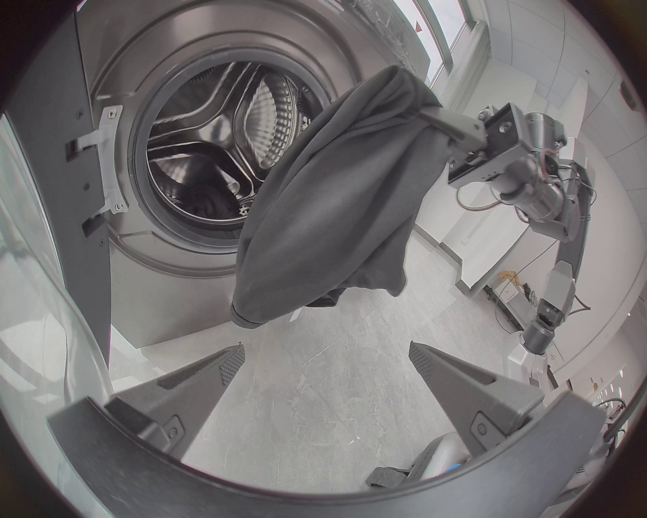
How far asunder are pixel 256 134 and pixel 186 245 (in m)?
0.385

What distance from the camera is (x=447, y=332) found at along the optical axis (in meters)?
0.916

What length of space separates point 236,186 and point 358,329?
0.691 meters

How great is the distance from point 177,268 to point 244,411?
0.375m

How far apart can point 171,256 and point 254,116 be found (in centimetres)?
41.7

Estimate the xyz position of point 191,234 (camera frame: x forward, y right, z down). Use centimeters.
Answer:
(24.0, -21.5, -3.9)

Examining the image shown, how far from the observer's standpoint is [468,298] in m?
1.441

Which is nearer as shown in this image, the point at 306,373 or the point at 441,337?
the point at 306,373

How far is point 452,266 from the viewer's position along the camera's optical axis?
1.879 metres

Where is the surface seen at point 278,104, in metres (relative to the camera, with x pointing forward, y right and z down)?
(0.396, -0.134, -0.445)

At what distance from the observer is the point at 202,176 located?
40.5cm

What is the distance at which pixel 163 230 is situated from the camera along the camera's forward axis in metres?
0.197

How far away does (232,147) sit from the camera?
397 mm

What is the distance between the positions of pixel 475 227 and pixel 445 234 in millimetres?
368

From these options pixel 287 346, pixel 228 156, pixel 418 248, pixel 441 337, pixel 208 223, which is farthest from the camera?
pixel 418 248

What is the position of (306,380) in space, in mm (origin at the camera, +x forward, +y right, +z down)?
(456, -54, 360)

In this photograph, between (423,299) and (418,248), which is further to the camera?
(418,248)

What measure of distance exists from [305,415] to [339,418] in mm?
104

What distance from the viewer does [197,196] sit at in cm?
38.9

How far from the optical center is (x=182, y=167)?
0.351 metres

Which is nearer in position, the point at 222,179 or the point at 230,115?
the point at 230,115

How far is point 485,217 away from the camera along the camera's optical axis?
1.478 metres

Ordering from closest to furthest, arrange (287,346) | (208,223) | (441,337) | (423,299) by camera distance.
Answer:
(208,223)
(287,346)
(441,337)
(423,299)
